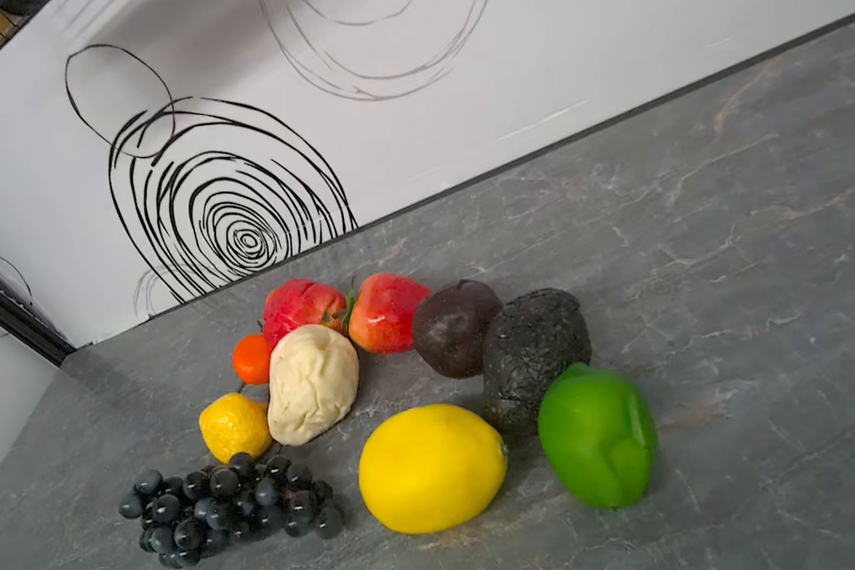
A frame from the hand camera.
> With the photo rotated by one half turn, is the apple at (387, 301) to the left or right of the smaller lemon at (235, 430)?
Left
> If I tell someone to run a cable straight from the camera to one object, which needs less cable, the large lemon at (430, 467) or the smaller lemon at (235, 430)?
The large lemon
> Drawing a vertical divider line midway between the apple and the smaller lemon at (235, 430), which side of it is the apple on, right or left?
Right
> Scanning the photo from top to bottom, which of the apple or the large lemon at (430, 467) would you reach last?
The large lemon
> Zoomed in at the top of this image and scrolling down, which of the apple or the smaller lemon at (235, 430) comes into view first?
The apple
